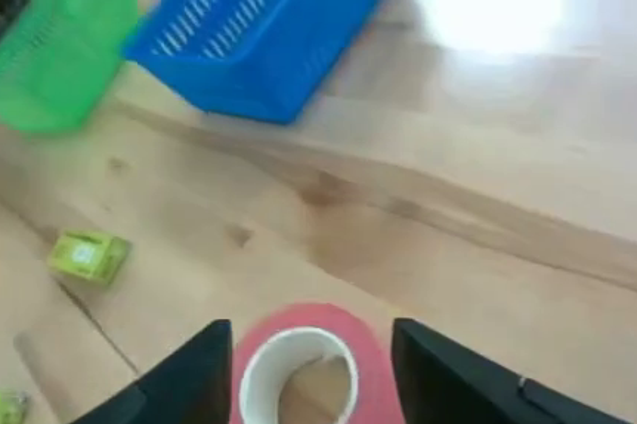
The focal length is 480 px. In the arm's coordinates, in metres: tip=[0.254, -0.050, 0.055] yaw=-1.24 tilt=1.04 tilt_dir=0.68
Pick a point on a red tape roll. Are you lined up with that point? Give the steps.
Red tape roll: pixel (315, 399)
Spot straight below the gripper: (413, 420)
Error right in the image ~ -0.035 m
Error up in the image ~ 0.013 m
Image right, in the arm's axes = (cos(yaw), sin(yaw)) = (cos(-1.24), sin(-1.24)) = (0.325, -0.946)
Image up, in the arm's axes = (-sin(yaw), cos(yaw)) = (0.946, 0.325)
Move = error right * image right + error up * image up = -0.035 * (0.325, -0.946) + 0.013 * (0.946, 0.325) = (0.001, 0.037) m
Goal = tip + move = (0.254, -0.050) + (0.001, 0.037) = (0.255, -0.013) m
Length of the move = sqrt(0.001**2 + 0.037**2) = 0.037 m
Lined up (within 0.02 m)? 0.037 >= 0.02, so no
